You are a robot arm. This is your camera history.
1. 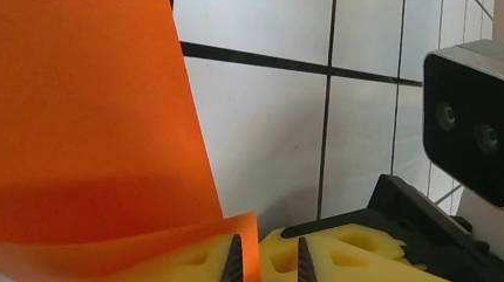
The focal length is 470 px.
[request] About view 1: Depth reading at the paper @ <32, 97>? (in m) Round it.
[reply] 0.09
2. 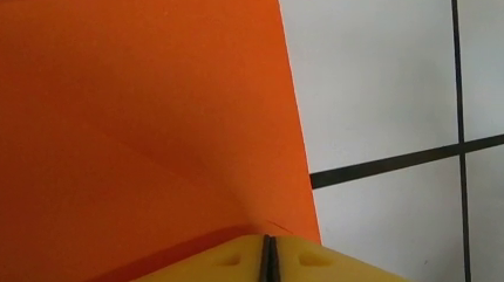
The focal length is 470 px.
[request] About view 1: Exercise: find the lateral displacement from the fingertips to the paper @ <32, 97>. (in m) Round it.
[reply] 0.05 left
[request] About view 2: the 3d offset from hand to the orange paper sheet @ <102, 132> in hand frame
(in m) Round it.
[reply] 0.03 left, 0.03 up, 0.00 back
